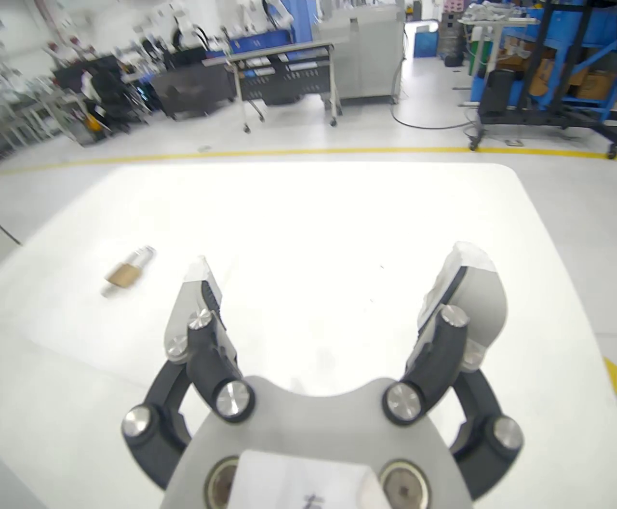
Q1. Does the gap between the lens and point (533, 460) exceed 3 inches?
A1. yes

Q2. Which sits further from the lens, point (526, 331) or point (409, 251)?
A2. Point (409, 251) is the farther one.

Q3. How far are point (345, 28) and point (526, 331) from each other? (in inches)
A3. roughly 117.7 inches

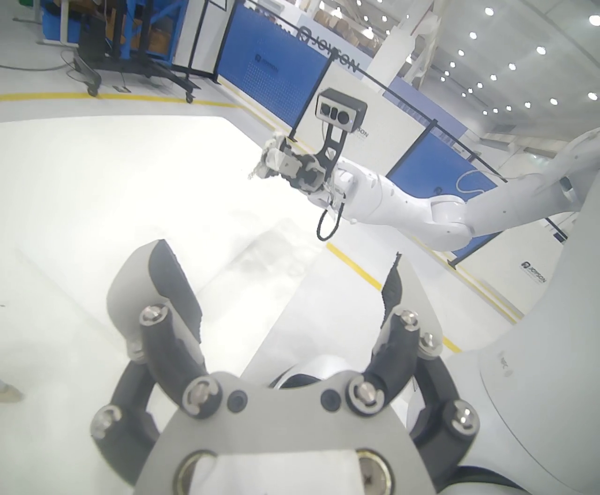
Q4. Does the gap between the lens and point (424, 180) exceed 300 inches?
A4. no

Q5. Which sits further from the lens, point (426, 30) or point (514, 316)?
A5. Point (426, 30) is the farther one.

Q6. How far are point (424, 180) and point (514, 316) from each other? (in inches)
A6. roughly 92.4 inches

